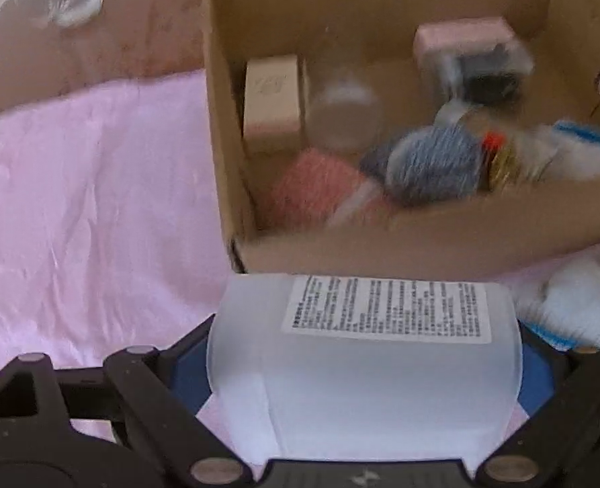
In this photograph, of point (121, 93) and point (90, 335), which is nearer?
point (90, 335)

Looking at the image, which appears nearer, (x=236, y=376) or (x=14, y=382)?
(x=14, y=382)

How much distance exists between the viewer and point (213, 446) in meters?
0.070

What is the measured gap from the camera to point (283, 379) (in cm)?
10.7

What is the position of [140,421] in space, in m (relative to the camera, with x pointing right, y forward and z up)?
(-0.026, 0.075, -0.029)

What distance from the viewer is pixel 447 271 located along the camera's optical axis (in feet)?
0.847

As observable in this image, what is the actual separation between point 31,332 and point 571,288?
13.11 inches

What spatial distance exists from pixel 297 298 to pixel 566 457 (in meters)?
0.071

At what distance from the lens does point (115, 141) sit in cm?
38.1

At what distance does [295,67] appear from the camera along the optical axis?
0.368m

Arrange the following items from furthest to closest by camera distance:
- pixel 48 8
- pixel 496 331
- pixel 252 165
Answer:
pixel 48 8, pixel 252 165, pixel 496 331

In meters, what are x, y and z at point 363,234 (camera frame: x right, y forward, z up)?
(0.026, 0.204, 0.004)

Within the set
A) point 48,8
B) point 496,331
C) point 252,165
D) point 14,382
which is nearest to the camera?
point 14,382

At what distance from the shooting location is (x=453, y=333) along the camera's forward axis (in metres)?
0.109

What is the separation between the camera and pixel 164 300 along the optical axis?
310 mm

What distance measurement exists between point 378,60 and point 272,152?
12.9 centimetres

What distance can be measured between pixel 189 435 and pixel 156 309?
0.807 ft

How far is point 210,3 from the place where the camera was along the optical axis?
0.952ft

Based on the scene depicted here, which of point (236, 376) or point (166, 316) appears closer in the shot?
point (236, 376)

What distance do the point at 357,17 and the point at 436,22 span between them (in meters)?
0.070

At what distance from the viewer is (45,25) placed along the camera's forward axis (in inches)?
19.70

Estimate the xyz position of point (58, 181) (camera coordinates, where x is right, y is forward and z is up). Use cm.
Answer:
(-19.4, 36.6, 4.6)

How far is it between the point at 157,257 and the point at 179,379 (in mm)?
223
